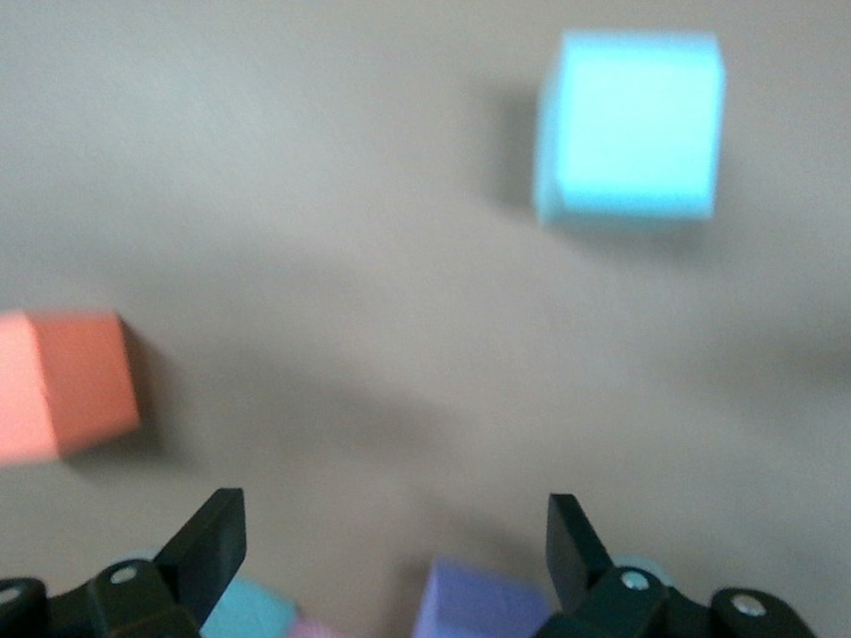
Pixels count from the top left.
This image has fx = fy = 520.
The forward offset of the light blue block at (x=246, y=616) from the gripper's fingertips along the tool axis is 9.0 cm.
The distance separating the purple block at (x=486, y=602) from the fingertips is 11.1 cm.
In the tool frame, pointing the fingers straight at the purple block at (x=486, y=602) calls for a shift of 3.7 cm to the right and 7.6 cm down.
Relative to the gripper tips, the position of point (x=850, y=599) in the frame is lower.
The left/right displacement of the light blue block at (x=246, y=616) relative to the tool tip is 8.4 cm to the left.
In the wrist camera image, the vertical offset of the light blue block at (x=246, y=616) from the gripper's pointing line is 9.6 cm down.
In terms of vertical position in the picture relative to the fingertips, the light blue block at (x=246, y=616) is further down.
